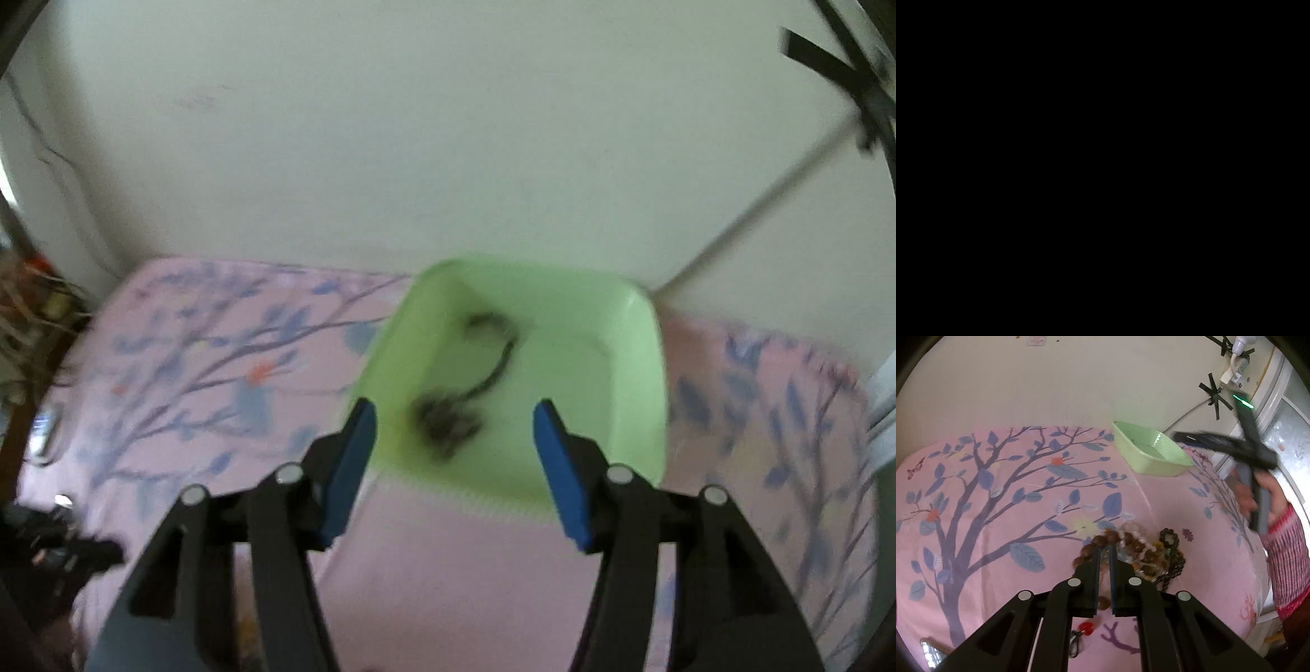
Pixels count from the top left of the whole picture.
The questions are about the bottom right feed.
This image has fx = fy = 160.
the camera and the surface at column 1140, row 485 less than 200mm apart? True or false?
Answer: false
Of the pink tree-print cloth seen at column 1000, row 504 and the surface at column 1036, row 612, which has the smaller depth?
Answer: the surface at column 1036, row 612
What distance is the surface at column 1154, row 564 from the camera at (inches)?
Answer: roughly 7.0in
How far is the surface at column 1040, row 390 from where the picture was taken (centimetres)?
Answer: roughly 23.5cm
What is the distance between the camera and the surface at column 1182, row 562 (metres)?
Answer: roughly 0.195m
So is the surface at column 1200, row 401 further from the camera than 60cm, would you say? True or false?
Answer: false
